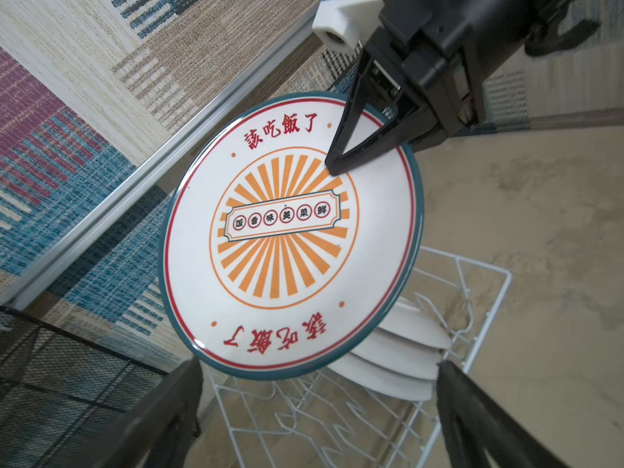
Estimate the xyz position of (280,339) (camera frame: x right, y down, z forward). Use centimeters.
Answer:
(-1.9, 5.9, 15.9)

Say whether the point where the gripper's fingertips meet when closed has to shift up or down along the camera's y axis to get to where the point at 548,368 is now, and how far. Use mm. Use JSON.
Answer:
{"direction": "down", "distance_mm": 92}

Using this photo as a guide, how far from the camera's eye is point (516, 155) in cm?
48.8

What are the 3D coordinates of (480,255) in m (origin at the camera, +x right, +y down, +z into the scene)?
(0.269, 0.032, 0.413)

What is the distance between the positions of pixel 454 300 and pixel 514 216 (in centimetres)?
16.9

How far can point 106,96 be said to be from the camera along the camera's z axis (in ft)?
1.300

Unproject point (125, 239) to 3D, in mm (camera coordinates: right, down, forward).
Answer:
(-317, 8, 453)

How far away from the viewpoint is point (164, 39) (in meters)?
0.421

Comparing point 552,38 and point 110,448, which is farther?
point 552,38

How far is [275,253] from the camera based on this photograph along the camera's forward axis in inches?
7.44

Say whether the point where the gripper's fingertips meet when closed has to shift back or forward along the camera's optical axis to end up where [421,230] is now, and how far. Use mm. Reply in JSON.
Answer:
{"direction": "forward", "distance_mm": 56}

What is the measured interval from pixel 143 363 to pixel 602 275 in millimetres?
683

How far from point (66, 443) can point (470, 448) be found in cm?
63.9

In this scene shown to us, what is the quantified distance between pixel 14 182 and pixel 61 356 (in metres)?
0.257

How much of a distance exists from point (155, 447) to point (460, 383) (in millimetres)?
90

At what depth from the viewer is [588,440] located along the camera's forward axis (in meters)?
0.247

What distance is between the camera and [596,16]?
1.238ft

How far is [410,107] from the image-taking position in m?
0.151

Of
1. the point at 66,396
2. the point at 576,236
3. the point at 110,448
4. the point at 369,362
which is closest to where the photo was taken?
the point at 110,448

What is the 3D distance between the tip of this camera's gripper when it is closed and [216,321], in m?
0.102

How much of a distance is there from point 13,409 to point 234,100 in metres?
0.566

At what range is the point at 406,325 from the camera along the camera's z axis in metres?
0.275

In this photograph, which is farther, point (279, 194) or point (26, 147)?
point (26, 147)

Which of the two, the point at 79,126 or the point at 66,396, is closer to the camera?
the point at 79,126

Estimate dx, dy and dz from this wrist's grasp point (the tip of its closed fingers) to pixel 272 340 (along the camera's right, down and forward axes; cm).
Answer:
(-2.5, 1.2, 6.5)

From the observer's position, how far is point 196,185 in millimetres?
224

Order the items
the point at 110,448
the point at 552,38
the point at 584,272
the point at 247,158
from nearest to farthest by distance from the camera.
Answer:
the point at 110,448, the point at 552,38, the point at 247,158, the point at 584,272
